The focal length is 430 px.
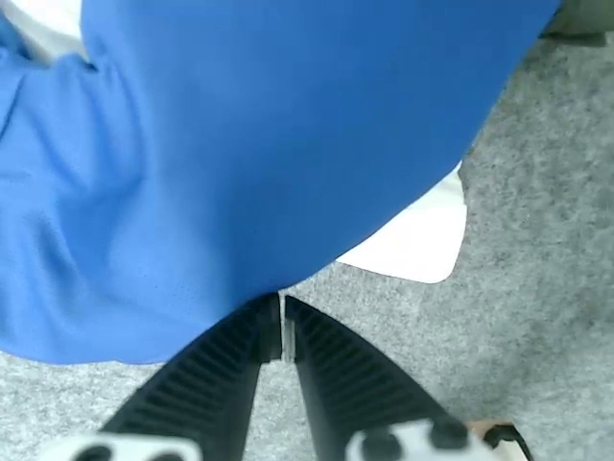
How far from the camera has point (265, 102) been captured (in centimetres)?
9.5

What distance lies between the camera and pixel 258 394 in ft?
0.75

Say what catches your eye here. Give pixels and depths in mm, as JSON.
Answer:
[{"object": "white shirt", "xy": [421, 240], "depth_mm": 159}, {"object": "blue shirt", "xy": [270, 144], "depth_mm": 98}]

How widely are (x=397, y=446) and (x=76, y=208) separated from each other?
110mm

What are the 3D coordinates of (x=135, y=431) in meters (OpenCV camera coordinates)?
(-0.031, 0.037, 0.079)

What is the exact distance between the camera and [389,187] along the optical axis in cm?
12.0

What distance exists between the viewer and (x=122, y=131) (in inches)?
3.93

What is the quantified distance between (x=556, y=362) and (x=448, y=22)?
196mm

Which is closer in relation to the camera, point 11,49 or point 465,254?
point 11,49

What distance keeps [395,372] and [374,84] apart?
67 mm

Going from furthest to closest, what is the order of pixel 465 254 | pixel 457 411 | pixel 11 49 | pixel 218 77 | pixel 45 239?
1. pixel 457 411
2. pixel 465 254
3. pixel 45 239
4. pixel 11 49
5. pixel 218 77

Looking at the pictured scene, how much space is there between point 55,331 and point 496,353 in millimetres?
200

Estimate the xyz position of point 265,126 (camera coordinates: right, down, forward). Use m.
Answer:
(-0.009, -0.023, 0.096)

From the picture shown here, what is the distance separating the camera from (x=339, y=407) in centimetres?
8.7

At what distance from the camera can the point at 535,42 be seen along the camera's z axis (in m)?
0.16

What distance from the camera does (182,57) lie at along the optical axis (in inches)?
3.46

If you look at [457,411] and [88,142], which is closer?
[88,142]

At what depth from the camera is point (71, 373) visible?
8.70 inches
